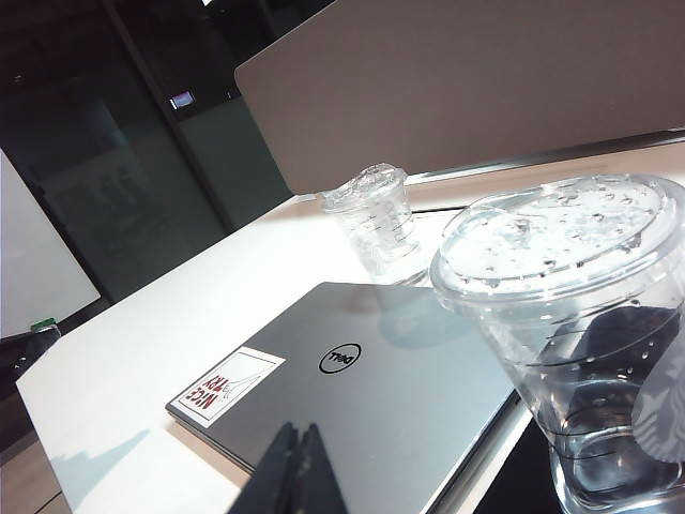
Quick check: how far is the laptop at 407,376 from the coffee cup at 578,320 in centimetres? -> ~21.6 cm.
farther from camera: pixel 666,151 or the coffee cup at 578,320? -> Pixel 666,151.
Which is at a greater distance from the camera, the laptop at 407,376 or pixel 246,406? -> Pixel 246,406.
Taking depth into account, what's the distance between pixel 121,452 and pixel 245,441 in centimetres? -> ~18.2 cm.
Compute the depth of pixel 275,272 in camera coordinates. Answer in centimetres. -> ~80.6 cm.
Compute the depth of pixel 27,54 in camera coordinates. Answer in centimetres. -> ~280.0 cm.
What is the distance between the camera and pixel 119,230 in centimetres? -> ~314.0 cm.
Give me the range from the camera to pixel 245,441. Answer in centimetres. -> ~37.4 cm.
